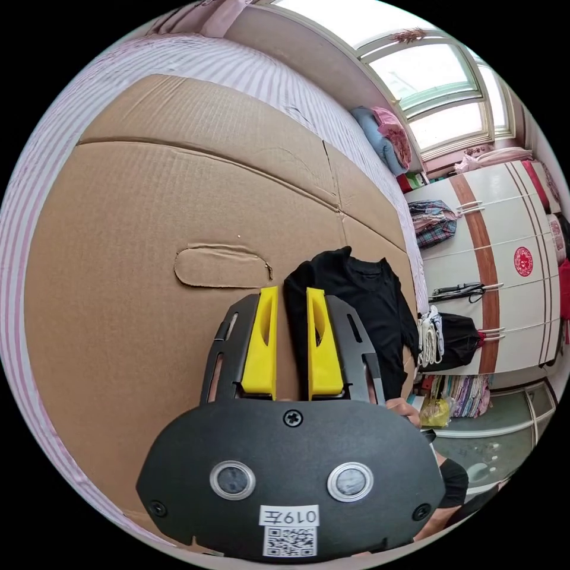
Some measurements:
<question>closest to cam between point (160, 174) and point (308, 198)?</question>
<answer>point (160, 174)</answer>
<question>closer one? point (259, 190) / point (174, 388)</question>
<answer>point (174, 388)</answer>
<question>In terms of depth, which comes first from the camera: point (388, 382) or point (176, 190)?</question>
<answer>point (176, 190)</answer>
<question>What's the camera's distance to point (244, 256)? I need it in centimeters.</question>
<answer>roughly 26.1 cm</answer>
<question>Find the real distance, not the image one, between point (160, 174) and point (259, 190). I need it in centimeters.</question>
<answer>roughly 18.4 cm</answer>
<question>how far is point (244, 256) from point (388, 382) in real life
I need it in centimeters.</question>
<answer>roughly 70.9 cm</answer>
